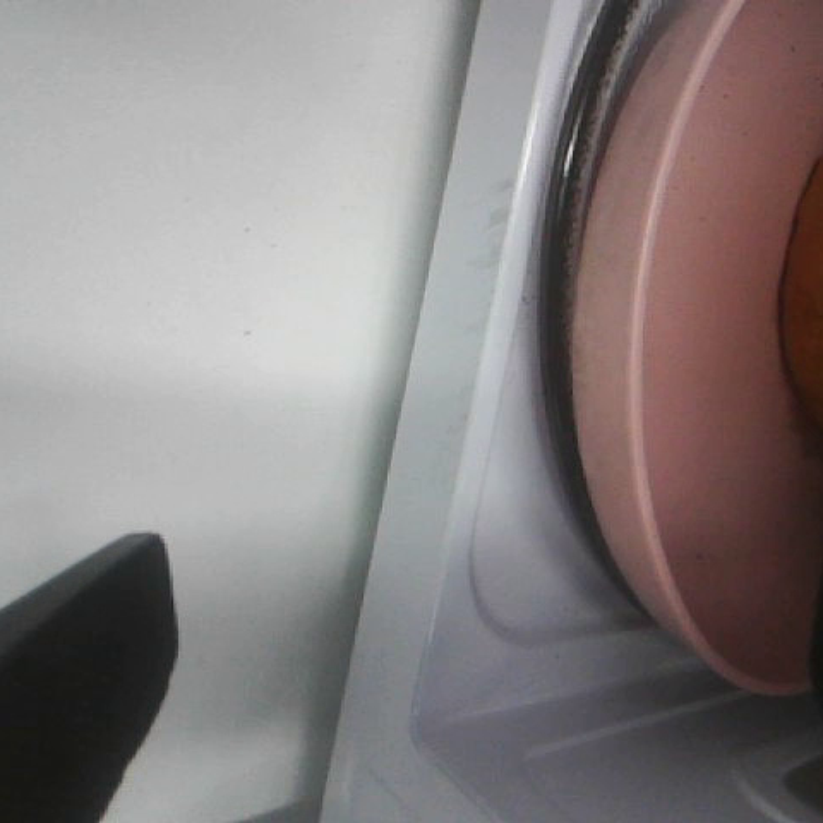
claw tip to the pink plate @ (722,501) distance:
16.1 cm
